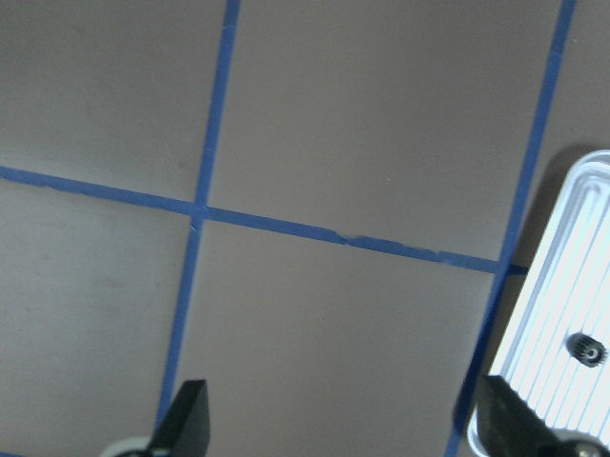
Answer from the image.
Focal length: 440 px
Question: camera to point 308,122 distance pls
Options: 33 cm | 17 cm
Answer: 33 cm

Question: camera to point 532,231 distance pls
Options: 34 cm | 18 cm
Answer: 34 cm

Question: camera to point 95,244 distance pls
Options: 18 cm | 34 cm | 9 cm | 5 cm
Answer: 34 cm

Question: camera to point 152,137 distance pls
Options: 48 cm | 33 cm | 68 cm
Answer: 33 cm

